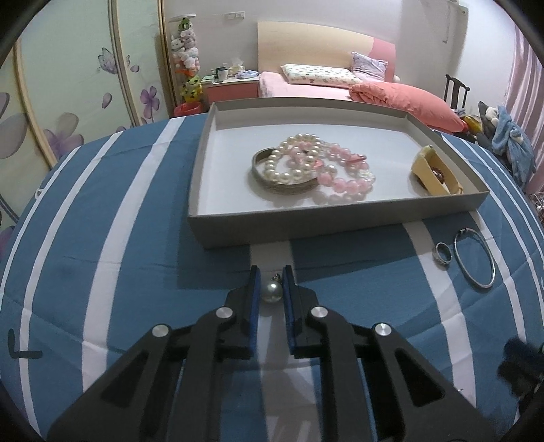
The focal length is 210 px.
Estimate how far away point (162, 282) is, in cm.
12.3
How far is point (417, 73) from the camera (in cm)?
157.4
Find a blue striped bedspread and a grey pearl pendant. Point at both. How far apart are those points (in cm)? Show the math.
Blue striped bedspread: at (104, 261), depth ≈ 12.9 cm
Grey pearl pendant: at (272, 292), depth ≈ 11.6 cm
Difference across the image ≈ 13.7 cm
Depth difference = 12.9 − 11.6 = 1.3 cm
Distance = √(difference across the image² + depth difference²) = √(13.7² + 1.3²) = 13.8 cm
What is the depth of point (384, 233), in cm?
15.0
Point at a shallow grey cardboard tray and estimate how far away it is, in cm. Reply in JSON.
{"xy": [250, 227], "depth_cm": 12.6}
